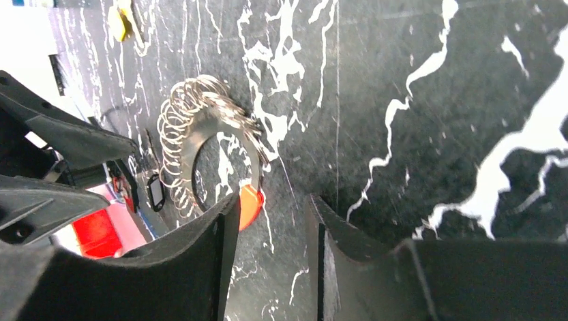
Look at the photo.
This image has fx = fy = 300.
**which one closer to camera, point (235,224) or point (416,230)?**
point (416,230)

**which one closer to camera, point (363,174) or point (236,172)?**
point (363,174)

**which one closer to camera, point (45,55) or point (256,150)?**
point (256,150)

**How far away does point (559,86) sit from the point where this was shot (metres)? A rough figure will do. Leave out the unit.**
0.07

**What's the straight distance from point (235,224) over to point (236,172) (metres)? A rough figure will do. Leave out the unit.**
0.07

